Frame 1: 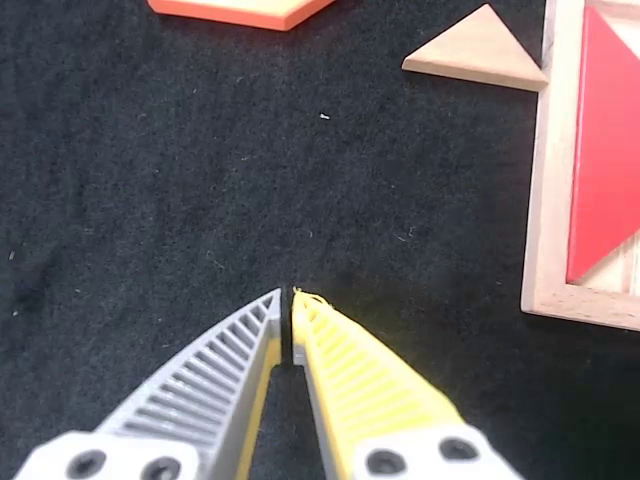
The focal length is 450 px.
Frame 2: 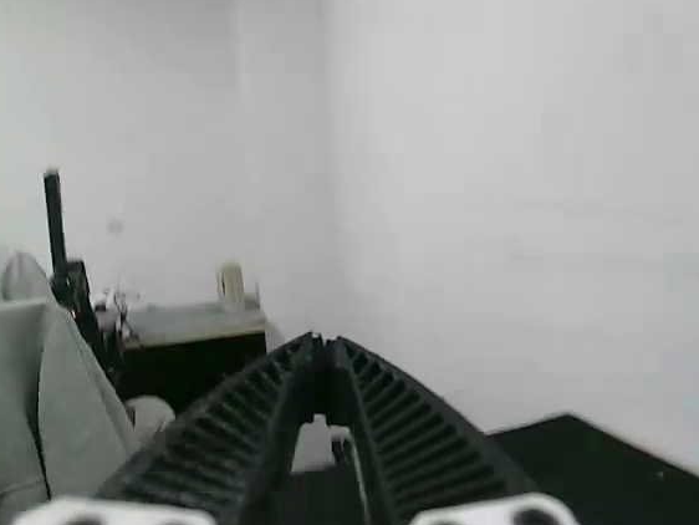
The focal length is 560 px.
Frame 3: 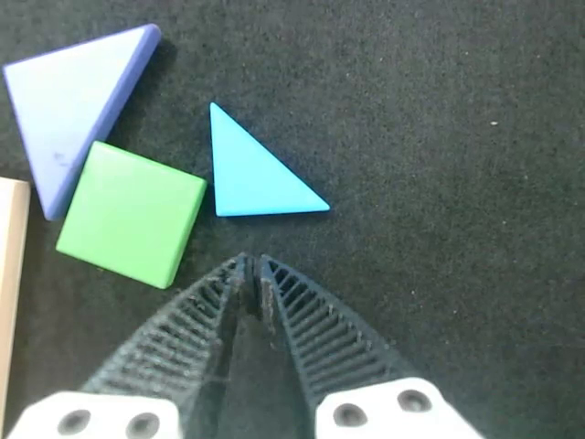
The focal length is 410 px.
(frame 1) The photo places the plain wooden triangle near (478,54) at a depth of 15.8 centimeters.
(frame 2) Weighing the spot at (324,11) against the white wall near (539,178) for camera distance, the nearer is the white wall near (539,178).
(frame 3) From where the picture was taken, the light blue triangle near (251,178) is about 12.8 centimeters away.
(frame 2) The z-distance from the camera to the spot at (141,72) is 200.4 centimeters.
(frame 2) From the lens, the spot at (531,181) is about 76.6 centimeters away.
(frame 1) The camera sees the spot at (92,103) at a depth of 16.3 centimeters.
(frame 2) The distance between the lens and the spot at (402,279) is 112.5 centimeters.
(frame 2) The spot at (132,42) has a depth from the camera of 198.5 centimeters.
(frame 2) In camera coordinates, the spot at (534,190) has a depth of 76.3 centimeters.
